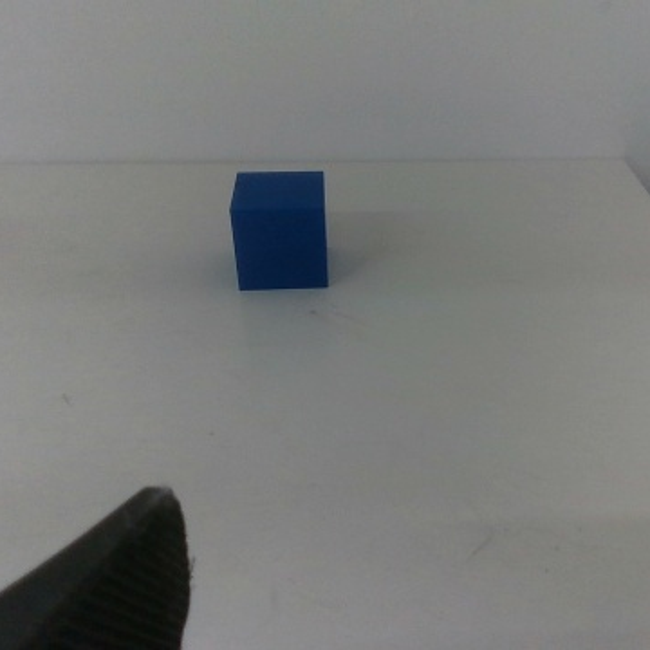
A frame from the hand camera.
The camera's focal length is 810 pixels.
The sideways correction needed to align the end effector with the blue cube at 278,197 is seven centimetres to the left.
